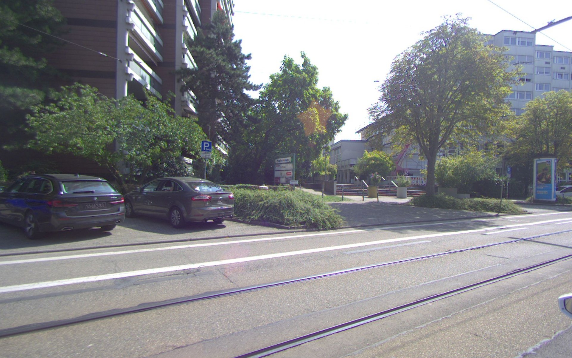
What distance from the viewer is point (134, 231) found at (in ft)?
25.2

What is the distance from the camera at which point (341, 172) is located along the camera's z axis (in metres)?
52.9

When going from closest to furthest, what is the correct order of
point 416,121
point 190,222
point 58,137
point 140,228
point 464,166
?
point 140,228, point 190,222, point 58,137, point 416,121, point 464,166

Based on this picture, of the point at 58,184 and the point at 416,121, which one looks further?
the point at 416,121

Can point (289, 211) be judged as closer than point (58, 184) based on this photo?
No

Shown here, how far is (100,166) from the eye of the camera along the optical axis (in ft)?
54.2

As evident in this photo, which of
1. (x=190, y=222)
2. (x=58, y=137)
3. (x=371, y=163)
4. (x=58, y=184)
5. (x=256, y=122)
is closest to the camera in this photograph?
(x=58, y=184)

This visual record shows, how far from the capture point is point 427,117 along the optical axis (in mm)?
17161

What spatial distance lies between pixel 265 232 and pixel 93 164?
13.3m

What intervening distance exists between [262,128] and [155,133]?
13.4 metres

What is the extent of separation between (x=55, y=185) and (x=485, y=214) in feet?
56.3

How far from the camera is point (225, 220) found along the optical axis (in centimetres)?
987

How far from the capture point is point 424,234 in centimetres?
848

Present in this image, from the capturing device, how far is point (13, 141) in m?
13.0

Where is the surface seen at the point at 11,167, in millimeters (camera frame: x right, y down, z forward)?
(-13724, -634, 14555)

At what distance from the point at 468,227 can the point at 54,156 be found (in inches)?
802

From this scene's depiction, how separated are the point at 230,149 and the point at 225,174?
1902mm

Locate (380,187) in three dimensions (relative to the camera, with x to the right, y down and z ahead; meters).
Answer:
(9.55, 0.63, 30.19)

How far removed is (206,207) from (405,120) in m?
14.1

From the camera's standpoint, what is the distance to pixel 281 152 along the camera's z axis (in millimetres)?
24524

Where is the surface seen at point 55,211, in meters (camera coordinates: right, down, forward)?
(-5.10, 0.63, 6.43)

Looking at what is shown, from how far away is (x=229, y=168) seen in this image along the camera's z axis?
22.8 metres

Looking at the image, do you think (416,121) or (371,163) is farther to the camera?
(371,163)
